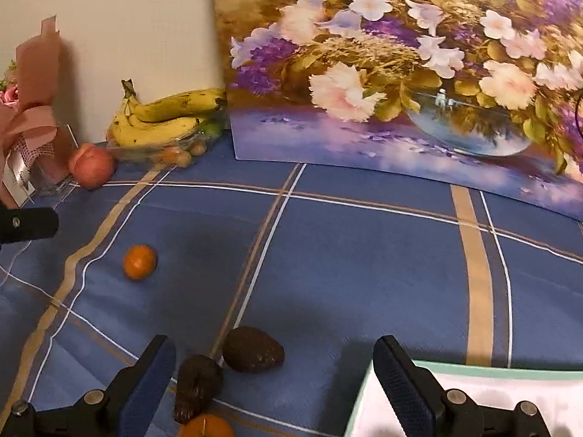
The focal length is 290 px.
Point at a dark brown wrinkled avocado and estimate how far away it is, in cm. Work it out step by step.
Position in the image: (249, 350)
Edges: (222, 349), (283, 349)
Size in the image = 283 − 222 = 61 px
True size ≈ 4.3 cm
Depth = focal length × true size / size in the image = 290 × 4.3 / 61 = 20.4 cm
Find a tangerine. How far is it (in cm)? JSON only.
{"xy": [140, 260], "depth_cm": 26.1}
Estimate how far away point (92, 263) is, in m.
0.296
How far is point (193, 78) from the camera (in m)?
0.385
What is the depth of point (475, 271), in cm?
21.3
